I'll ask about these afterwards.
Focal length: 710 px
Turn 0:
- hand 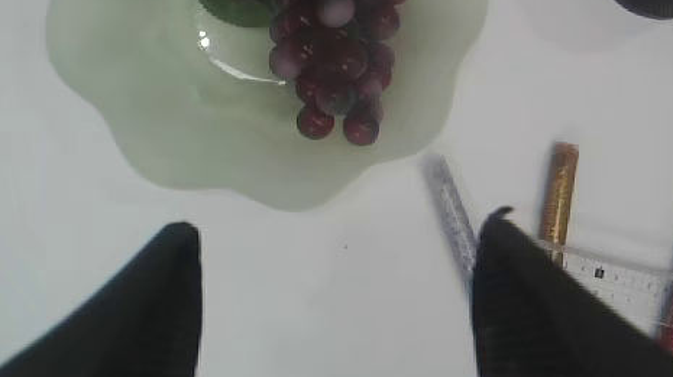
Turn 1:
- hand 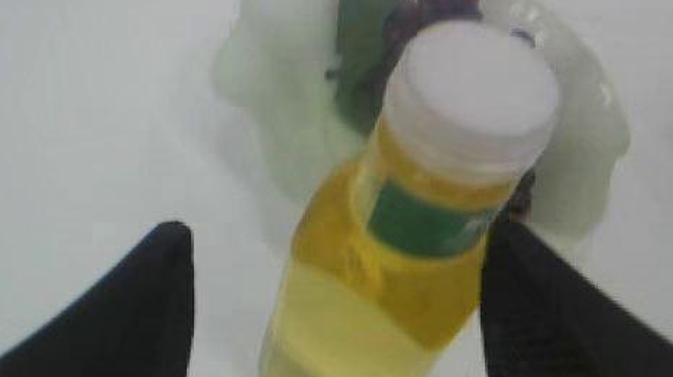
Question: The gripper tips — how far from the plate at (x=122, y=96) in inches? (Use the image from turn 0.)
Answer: 10.1

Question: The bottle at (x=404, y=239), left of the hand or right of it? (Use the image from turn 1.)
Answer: right

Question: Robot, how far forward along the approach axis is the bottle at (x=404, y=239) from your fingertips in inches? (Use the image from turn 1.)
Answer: 2.7

